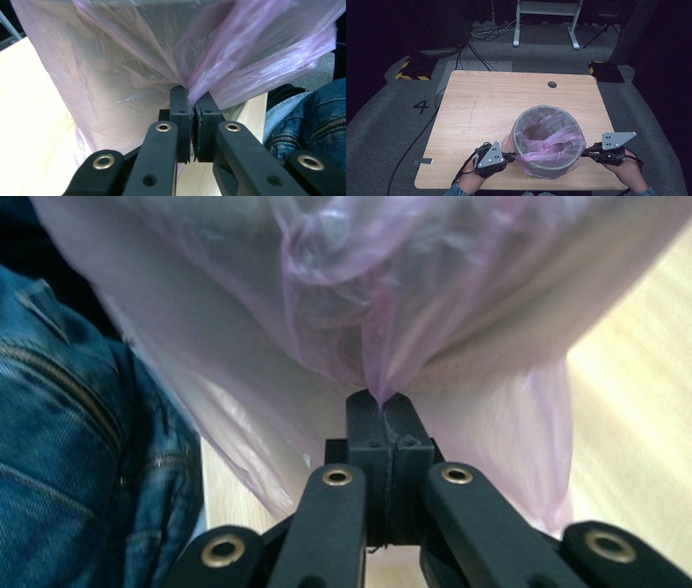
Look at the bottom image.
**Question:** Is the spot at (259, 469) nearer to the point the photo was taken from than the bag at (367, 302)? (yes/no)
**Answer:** no

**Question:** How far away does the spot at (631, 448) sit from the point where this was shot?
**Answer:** 0.243 m

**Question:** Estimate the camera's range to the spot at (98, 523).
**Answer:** 0.218 m

